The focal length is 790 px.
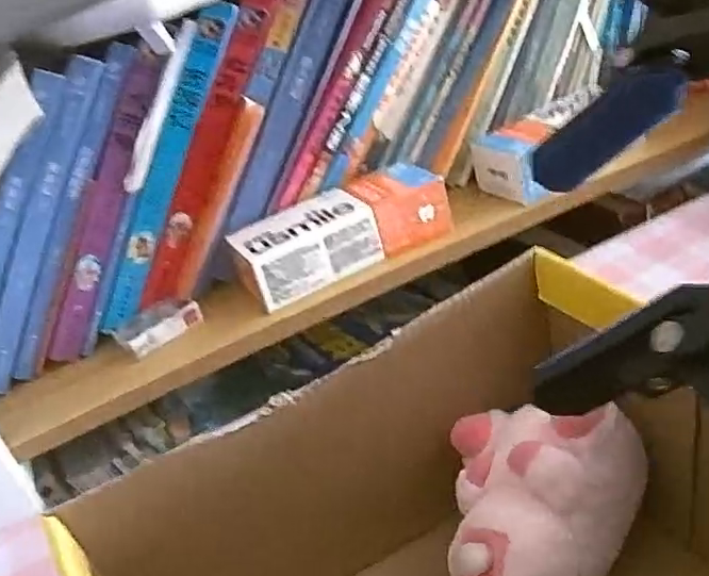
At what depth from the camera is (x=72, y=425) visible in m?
0.472

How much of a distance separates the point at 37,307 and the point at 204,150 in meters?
0.153

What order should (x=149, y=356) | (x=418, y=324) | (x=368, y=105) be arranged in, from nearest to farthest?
(x=418, y=324) → (x=149, y=356) → (x=368, y=105)

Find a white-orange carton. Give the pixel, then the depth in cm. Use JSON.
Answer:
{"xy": [337, 231], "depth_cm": 51.9}

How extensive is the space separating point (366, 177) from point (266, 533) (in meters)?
0.311

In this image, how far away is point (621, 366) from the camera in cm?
16.8

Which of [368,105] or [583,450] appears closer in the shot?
[583,450]

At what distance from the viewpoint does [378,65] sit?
54.8cm

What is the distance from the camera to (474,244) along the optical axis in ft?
1.812

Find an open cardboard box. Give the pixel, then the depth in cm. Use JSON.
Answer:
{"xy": [332, 455], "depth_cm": 32.5}

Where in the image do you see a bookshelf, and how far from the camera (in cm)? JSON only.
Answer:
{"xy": [226, 188], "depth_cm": 52.5}

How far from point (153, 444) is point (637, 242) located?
14.98 inches

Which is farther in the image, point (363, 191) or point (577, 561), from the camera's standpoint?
point (363, 191)

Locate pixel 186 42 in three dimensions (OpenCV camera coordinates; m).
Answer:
(-0.103, -0.161, 0.487)

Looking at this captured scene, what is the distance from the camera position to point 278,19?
51.1 centimetres

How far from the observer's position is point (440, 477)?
36.0 cm

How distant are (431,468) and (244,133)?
0.877 feet

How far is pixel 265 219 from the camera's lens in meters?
0.542

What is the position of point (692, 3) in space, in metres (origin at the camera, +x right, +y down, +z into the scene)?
(0.094, -0.082, 0.198)

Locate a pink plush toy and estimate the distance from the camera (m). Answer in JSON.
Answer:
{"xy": [550, 513], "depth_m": 0.292}

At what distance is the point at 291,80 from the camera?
52.9cm
